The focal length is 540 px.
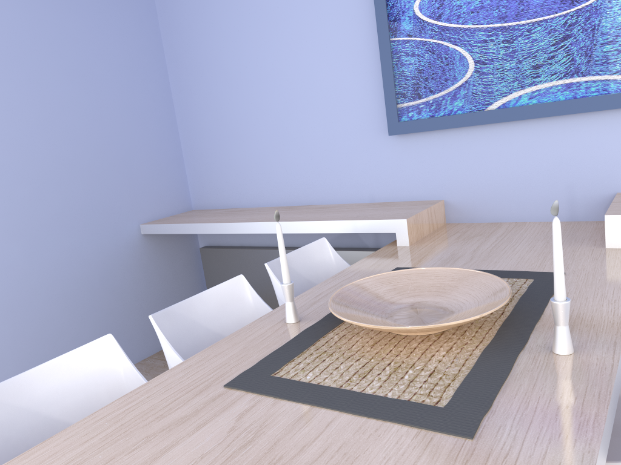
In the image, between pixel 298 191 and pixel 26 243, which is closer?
pixel 26 243

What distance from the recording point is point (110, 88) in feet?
10.6

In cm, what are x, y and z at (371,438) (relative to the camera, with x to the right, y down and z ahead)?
(11, 38, 99)

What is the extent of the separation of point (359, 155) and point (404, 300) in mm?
1458

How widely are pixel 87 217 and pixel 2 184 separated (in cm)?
50

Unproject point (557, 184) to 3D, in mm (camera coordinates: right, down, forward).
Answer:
(1106, -216, 2407)

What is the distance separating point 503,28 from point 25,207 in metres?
2.49

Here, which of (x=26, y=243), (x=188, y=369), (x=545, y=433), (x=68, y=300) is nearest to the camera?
(x=545, y=433)

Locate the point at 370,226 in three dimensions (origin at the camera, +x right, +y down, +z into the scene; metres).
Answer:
(0.27, -0.03, 2.46)

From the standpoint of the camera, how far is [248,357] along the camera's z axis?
1.42 m

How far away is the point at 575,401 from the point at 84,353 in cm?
123

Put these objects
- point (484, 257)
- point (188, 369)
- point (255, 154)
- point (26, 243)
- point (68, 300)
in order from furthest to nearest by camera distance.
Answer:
1. point (255, 154)
2. point (68, 300)
3. point (26, 243)
4. point (484, 257)
5. point (188, 369)

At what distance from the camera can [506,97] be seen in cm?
238

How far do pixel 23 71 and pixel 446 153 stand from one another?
222 cm

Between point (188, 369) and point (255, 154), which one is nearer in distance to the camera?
point (188, 369)

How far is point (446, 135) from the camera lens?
264 centimetres

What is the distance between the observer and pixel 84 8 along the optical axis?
10.1ft

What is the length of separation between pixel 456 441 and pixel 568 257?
1.19 meters

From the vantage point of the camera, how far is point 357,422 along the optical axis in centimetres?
104

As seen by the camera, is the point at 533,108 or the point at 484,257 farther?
the point at 533,108

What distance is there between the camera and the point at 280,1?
2.98 meters

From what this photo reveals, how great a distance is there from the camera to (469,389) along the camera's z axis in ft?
3.61

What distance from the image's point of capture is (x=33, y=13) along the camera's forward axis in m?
2.84
